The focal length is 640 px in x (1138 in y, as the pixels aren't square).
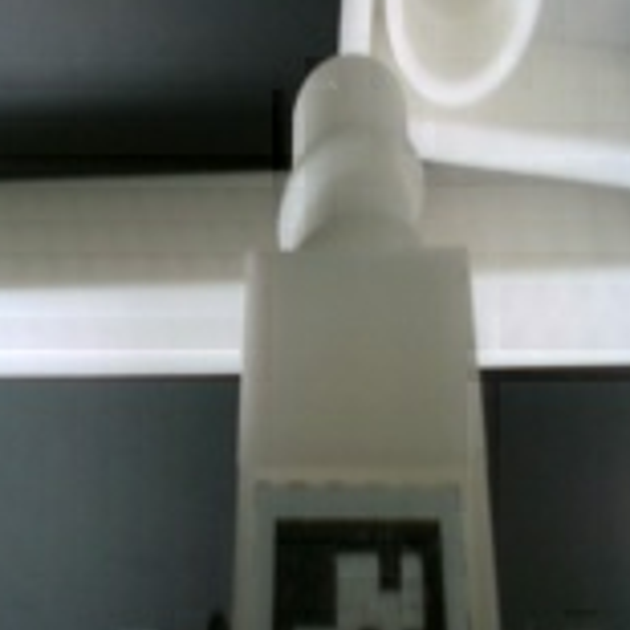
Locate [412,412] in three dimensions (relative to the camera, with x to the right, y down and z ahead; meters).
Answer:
(0.012, 0.007, 0.078)

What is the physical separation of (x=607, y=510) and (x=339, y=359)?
0.21 meters

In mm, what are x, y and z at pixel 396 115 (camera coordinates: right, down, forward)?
(12, -17, 99)

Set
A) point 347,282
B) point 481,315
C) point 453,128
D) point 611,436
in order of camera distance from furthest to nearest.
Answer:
point 611,436, point 481,315, point 453,128, point 347,282

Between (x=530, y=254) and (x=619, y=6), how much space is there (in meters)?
0.04

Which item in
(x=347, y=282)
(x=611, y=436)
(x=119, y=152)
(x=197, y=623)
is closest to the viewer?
(x=347, y=282)

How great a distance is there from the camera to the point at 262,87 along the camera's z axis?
0.19 metres

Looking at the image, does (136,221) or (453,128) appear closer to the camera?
(453,128)

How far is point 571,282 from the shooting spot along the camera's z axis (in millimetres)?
172

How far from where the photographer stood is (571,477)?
0.25 meters

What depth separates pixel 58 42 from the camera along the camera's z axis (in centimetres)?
18.8

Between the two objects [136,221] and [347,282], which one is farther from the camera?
[136,221]

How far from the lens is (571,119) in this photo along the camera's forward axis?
6.21 inches

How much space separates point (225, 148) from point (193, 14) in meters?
0.03

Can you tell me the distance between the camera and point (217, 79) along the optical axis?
18.9 centimetres

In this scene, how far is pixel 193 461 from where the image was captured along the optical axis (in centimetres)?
26.0

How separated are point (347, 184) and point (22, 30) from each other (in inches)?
5.31

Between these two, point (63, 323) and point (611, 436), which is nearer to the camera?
point (63, 323)

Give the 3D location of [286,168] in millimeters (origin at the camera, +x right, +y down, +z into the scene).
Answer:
(-9, -26, 200)

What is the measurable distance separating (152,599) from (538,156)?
22.0 centimetres

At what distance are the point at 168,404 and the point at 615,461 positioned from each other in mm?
170

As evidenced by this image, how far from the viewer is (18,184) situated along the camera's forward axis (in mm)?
206

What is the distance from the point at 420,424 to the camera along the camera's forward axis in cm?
7.8
